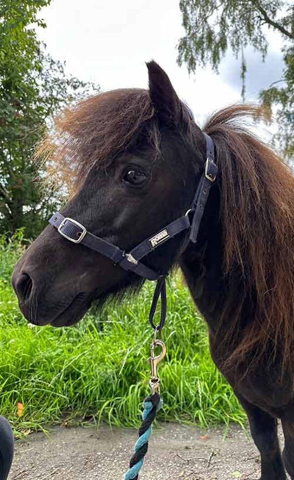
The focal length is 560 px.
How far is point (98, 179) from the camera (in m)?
0.87
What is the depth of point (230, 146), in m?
0.96
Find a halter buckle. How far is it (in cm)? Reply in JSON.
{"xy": [71, 230], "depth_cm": 85.4}
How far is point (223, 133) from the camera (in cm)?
99.1
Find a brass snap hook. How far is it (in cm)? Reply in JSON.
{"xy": [155, 363], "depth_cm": 93.8}
